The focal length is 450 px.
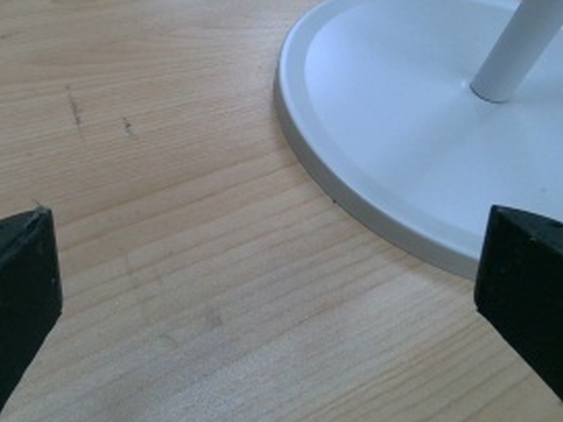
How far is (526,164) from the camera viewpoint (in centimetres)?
20.5

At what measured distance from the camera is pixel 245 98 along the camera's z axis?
0.219m

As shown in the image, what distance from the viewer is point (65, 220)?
0.533ft

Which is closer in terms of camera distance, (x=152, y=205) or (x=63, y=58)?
(x=152, y=205)

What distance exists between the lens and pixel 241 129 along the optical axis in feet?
0.677

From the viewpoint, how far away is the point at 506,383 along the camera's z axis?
15.7 centimetres

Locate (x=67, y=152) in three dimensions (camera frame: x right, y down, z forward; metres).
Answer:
(-0.092, -0.025, 0.182)

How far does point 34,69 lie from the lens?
0.209 meters

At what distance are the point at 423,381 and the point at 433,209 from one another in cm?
6.4

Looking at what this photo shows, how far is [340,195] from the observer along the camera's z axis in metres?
0.186

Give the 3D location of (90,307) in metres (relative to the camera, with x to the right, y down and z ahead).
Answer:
(-0.065, 0.033, 0.145)

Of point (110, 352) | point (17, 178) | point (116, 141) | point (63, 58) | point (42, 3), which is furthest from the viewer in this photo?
point (42, 3)

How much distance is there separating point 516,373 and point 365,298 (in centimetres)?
5.2

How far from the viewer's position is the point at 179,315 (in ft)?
0.491

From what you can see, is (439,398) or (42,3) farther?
(42,3)

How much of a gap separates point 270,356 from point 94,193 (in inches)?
3.66

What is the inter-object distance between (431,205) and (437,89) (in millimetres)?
74

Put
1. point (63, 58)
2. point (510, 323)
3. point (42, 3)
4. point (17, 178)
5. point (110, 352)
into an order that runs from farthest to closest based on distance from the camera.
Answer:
point (42, 3) > point (63, 58) > point (17, 178) > point (110, 352) > point (510, 323)

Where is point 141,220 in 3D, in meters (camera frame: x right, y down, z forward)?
(-0.054, 0.004, 0.169)

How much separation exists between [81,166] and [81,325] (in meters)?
0.070

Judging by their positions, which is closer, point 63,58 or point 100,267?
point 100,267

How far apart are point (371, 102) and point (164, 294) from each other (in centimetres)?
13.0

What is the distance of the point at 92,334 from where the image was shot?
14.0cm
